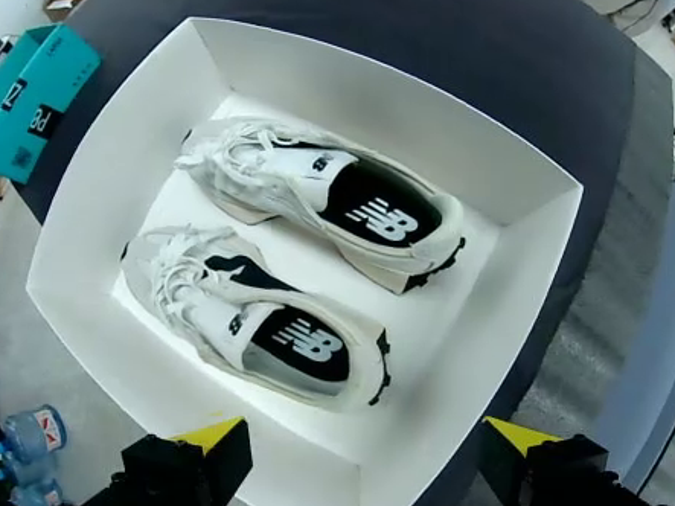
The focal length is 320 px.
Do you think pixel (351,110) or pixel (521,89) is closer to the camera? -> pixel (351,110)
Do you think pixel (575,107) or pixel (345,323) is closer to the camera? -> pixel (345,323)
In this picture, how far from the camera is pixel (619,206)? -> approx. 12.1 inches
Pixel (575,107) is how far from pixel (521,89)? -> approx. 3.6 inches
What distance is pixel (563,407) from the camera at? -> approx. 10.8 inches
